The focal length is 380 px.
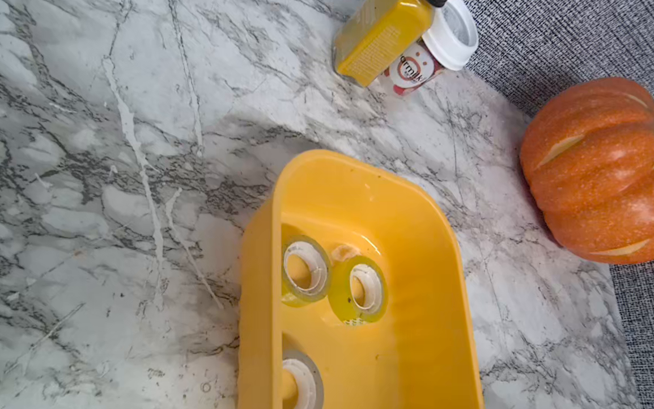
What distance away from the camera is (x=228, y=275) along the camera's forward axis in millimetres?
235

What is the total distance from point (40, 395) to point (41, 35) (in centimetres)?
18.8

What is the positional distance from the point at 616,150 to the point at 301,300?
39.7 centimetres

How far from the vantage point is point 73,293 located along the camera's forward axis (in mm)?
173

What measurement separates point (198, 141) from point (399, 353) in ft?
0.683

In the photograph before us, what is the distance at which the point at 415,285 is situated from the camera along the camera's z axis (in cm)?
30.1

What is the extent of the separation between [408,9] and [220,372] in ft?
0.936

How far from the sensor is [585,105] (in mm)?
501

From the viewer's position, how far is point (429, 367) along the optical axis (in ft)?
0.908

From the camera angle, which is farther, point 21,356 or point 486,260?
point 486,260

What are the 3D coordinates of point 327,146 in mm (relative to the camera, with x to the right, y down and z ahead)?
(-3, -44, 337)

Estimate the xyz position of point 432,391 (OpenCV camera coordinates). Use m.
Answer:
(0.072, 0.124, 0.270)

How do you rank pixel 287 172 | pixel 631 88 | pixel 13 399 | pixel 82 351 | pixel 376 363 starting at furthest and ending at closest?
pixel 631 88 > pixel 376 363 > pixel 287 172 > pixel 82 351 > pixel 13 399

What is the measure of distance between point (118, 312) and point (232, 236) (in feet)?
0.281

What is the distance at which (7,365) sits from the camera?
14.5cm

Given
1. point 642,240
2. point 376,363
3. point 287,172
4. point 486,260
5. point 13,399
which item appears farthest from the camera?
point 642,240

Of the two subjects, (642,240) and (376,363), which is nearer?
(376,363)

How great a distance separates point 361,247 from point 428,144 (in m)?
0.174

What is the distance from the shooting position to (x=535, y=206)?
0.558 m

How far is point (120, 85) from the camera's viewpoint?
232mm

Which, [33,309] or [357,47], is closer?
[33,309]

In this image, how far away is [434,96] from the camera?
0.482 metres

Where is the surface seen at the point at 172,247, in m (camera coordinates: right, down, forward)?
(-0.094, 0.024, 0.217)
